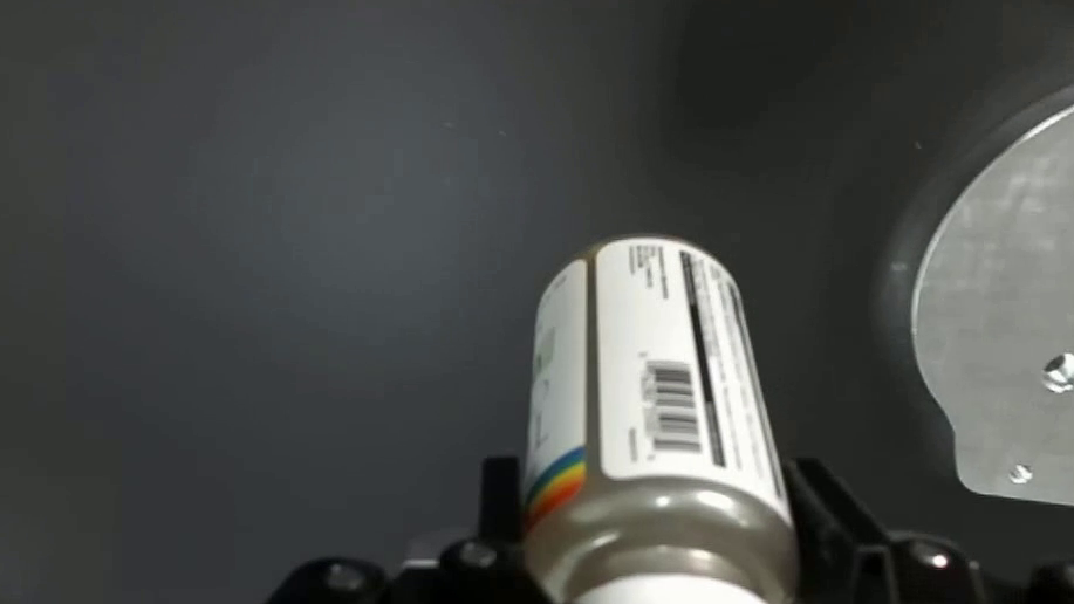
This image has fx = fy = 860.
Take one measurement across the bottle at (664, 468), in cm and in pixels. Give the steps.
Real span ≈ 4.3 cm
Edges: (525, 468), (779, 468)
Span in pixels = 779 − 525 = 254 px
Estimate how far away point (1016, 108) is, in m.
0.30
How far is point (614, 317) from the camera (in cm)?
16.5
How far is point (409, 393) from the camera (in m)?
0.37
